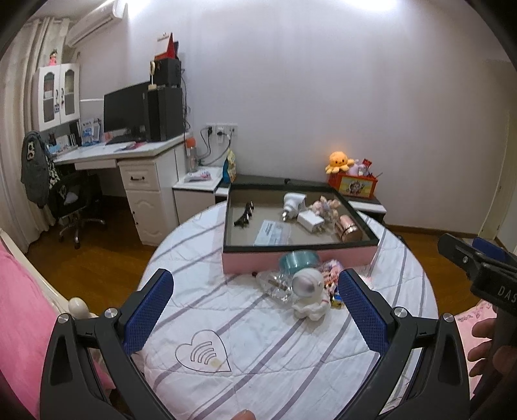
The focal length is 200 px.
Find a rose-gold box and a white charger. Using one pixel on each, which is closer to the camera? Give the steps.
Rose-gold box: at (348, 227), depth ≈ 37.1 cm
White charger: at (311, 221), depth ≈ 41.4 cm
Depths: 37.1 < 41.4
Closer: rose-gold box
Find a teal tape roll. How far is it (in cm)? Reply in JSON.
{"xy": [298, 260], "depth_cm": 28.8}
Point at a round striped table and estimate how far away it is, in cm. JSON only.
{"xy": [258, 339], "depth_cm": 21.8}
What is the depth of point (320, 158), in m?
1.421
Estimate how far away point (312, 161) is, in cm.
143.9
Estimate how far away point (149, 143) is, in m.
1.142
